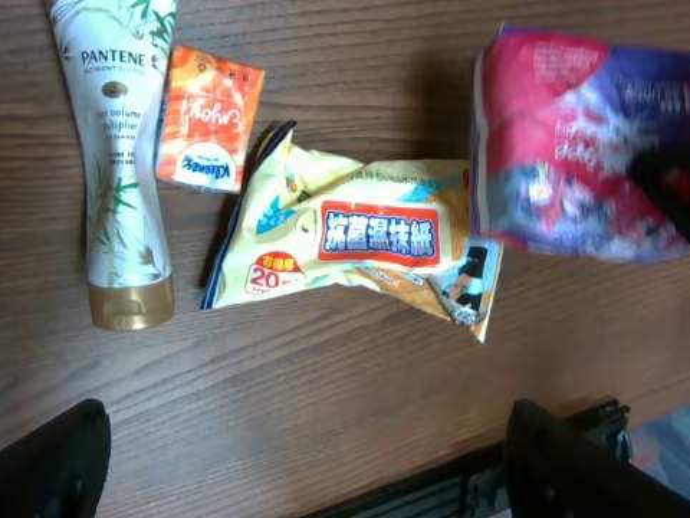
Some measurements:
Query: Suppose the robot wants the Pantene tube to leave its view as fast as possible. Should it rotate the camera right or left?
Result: Right
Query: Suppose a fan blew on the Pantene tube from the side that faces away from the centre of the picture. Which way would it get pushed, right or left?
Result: Right
